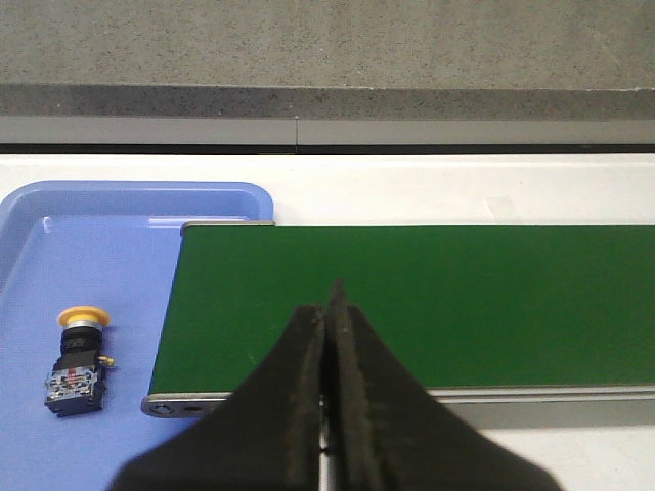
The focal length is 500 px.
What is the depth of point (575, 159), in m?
0.606
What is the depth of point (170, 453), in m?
0.061
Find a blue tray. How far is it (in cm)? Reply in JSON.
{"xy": [61, 246], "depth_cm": 48.3}
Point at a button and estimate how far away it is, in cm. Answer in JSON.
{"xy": [79, 358], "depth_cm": 37.6}
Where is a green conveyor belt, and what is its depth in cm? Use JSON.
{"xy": [430, 302], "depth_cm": 38.5}
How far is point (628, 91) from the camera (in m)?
0.565
